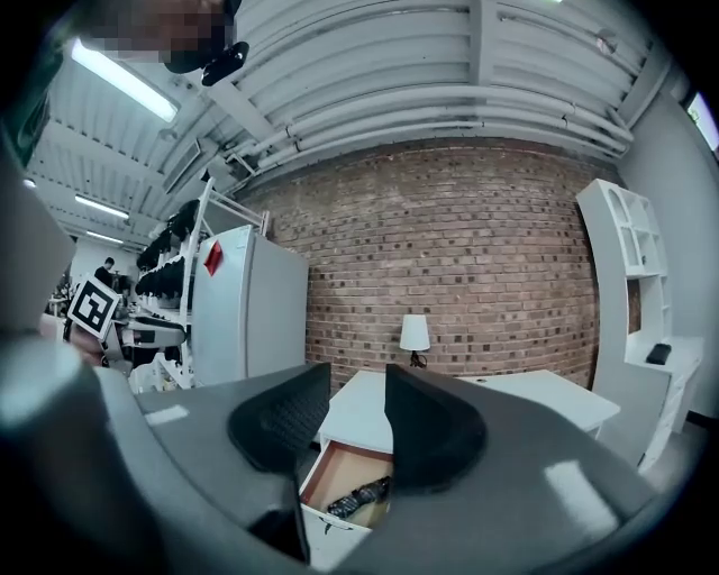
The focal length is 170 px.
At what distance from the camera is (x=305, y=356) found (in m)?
1.184

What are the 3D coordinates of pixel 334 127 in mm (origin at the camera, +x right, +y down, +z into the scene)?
(-181, -1219, 1072)

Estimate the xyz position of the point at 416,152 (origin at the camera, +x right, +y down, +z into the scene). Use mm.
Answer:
(462, -1014, 1110)

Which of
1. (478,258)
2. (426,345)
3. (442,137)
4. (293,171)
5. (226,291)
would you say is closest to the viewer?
(226,291)

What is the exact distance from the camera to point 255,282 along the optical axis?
0.735 meters

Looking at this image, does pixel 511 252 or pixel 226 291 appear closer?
pixel 226 291

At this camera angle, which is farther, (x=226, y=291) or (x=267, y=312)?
(x=267, y=312)

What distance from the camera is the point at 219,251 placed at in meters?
0.719

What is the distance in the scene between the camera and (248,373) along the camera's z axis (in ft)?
2.137

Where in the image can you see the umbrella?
(362,498)

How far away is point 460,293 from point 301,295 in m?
0.992

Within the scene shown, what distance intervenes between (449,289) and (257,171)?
200.3cm

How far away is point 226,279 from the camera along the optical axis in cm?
69.1

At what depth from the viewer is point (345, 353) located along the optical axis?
108.5 centimetres

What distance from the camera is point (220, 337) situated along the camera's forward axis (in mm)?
663

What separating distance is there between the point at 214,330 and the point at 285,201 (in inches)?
49.98

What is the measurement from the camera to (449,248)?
96.2cm

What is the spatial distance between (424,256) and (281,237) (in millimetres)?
1176
